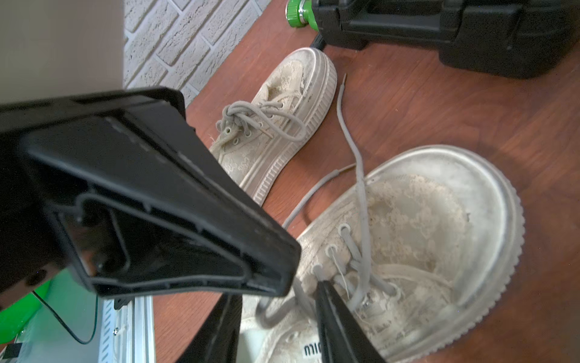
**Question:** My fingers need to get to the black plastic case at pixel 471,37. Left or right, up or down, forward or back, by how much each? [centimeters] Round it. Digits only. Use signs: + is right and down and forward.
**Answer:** 14, -11, 11

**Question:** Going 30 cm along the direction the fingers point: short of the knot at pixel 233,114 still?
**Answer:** no

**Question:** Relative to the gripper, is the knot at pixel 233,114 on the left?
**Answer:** yes

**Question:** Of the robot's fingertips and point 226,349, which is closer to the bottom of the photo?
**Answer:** point 226,349

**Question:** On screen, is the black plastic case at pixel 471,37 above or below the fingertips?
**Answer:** above

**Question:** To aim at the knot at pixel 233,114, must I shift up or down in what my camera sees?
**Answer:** up

